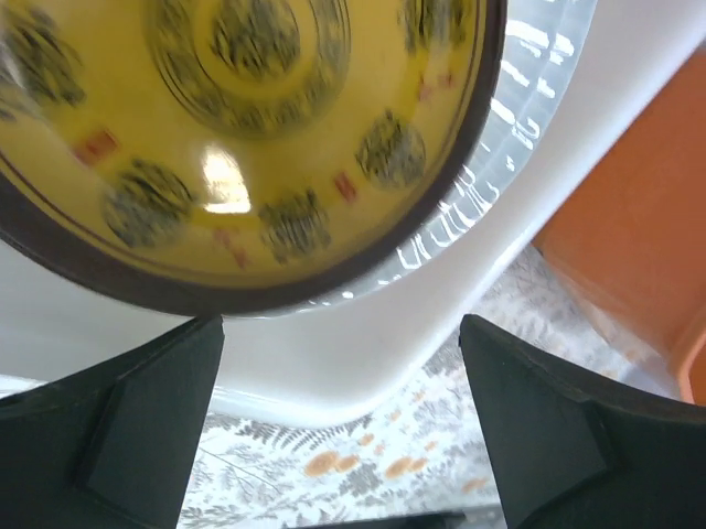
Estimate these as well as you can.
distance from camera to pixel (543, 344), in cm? Approximately 57.6 cm
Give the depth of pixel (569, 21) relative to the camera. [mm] Approximately 142 mm
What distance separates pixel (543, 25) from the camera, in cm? Approximately 14.0 cm
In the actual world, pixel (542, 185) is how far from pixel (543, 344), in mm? Approximately 452 mm
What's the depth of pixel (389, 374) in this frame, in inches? Approximately 8.1 in
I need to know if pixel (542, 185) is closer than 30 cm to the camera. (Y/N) Y
